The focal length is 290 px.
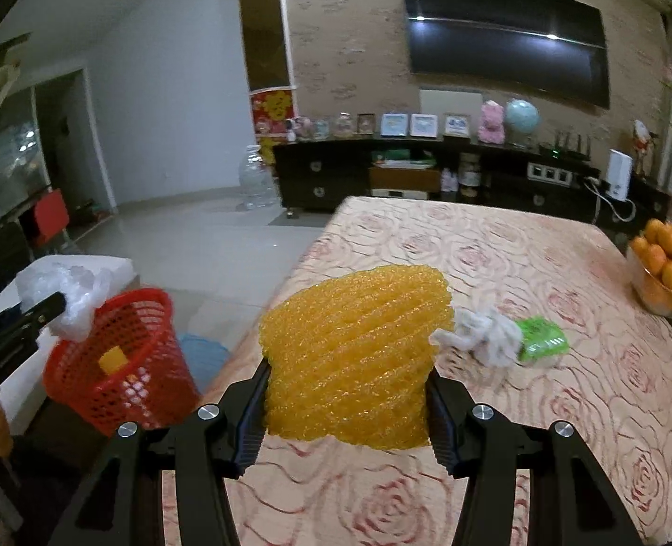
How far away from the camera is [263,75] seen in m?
1.58

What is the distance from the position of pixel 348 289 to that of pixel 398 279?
18mm

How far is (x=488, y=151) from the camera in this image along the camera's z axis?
3.675 ft

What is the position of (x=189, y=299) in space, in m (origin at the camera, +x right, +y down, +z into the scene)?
(-0.624, 0.107, 1.122)

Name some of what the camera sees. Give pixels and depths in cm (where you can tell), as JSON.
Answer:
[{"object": "white crumpled tissue", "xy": [485, 339], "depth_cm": 24.4}, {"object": "green wrapper", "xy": [542, 339], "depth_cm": 24.4}, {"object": "basket", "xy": [128, 363]}, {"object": "yellow foam net", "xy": [356, 358]}]

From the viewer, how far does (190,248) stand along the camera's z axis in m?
1.54

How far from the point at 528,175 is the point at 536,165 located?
6.5cm

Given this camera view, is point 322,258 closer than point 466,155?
Yes

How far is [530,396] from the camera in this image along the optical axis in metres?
0.21

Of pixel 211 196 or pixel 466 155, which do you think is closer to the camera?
pixel 466 155

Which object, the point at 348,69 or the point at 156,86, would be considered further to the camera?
the point at 156,86

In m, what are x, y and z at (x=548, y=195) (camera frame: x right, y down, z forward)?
(0.970, -0.371, 1.042)

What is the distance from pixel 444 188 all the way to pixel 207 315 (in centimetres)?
130.1

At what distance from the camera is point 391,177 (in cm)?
137.6

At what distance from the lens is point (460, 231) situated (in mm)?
501

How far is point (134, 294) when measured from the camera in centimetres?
33.8

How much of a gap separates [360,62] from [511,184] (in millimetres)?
1121

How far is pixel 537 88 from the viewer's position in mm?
1061
